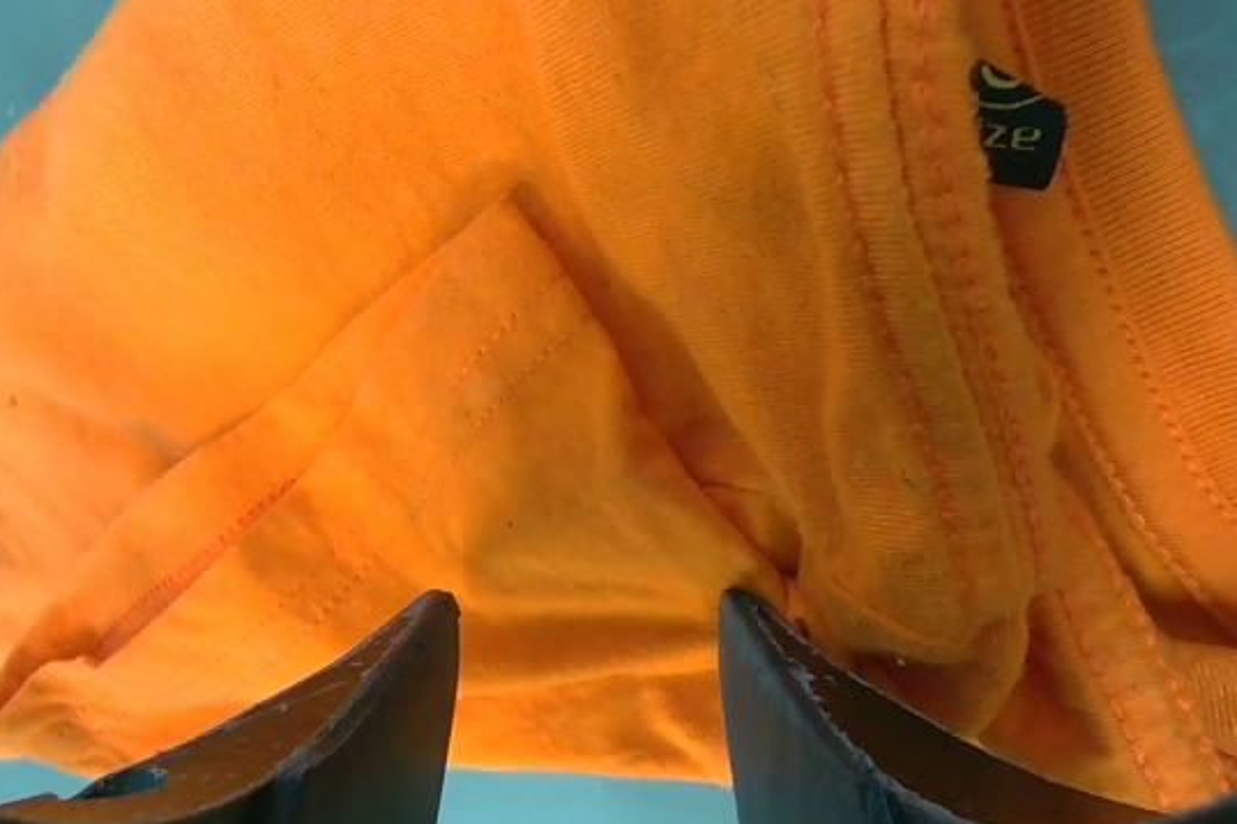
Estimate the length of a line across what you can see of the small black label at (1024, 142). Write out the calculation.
Actual size ≈ 1.2 cm
Opposite edges: (1015, 78), (1032, 190)
Size in the image = √((1032 − 1015)² + (190 − 78)²) = 113 px
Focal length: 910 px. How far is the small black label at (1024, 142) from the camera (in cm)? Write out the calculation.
Depth = focal length × actual size ÷ size in the image = 910 × 1.2 ÷ 113 = 9.7 cm
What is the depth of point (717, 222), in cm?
10.1
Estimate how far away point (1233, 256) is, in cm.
9.9
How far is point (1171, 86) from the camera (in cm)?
9.6
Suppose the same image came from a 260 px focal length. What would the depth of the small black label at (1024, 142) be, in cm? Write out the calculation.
Depth = focal length × actual size ÷ size in the image = 260 × 1.2 ÷ 113 = 2.8 cm
